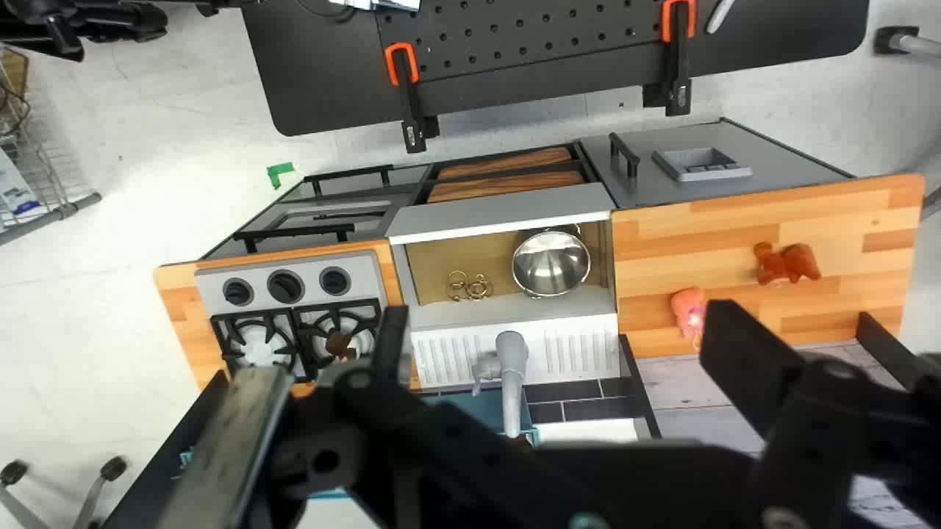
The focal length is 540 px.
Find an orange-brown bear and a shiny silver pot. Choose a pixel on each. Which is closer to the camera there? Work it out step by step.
Orange-brown bear: at (789, 265), depth: about 72.5 cm
Shiny silver pot: at (552, 265), depth: about 86.5 cm
Comparison: 72.5 < 86.5
Closer: orange-brown bear
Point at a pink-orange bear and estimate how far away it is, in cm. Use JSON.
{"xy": [689, 311], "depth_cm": 77.9}
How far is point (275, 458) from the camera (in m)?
0.093
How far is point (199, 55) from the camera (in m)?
1.285
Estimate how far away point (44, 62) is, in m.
1.323
